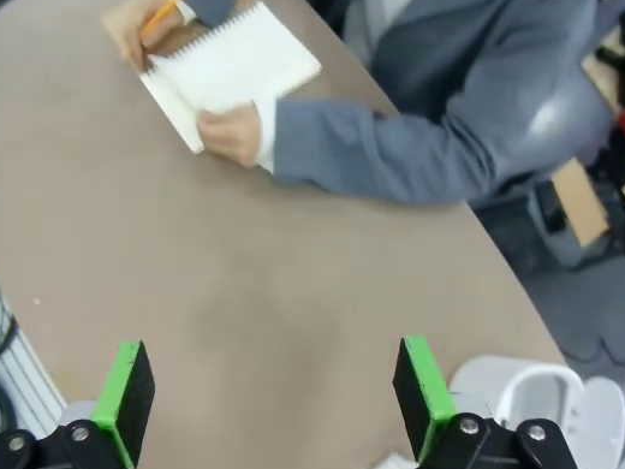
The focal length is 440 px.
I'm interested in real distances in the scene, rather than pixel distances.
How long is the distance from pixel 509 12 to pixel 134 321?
0.579 meters

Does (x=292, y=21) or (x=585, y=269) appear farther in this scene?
(x=585, y=269)

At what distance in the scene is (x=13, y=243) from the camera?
1.628 feet

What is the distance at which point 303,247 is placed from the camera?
0.542m

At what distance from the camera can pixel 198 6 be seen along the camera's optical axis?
532 millimetres

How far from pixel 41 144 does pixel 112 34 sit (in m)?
0.193

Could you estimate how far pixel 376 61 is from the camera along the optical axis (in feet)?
2.095

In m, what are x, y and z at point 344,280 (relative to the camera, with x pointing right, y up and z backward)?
(0.040, -0.057, -0.541)

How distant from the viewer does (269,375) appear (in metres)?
0.513

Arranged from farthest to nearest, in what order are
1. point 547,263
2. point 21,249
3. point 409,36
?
point 547,263 → point 409,36 → point 21,249

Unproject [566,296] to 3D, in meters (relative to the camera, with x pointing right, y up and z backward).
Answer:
(1.014, -0.241, -1.528)

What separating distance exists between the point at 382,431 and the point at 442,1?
55.0 centimetres

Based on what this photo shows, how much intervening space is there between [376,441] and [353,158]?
0.356 m

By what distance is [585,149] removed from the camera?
166.7 centimetres

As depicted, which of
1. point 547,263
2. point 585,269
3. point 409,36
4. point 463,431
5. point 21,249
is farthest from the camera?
point 585,269

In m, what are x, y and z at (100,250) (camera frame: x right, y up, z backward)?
(-0.270, -0.019, -0.511)

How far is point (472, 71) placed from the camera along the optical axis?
0.488 meters

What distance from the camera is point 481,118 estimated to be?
48.4cm

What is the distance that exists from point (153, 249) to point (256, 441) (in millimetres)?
272

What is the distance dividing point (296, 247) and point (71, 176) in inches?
12.47

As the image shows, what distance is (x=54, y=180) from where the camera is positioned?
51.6cm

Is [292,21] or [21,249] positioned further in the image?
[292,21]

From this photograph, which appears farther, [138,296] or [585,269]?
[585,269]
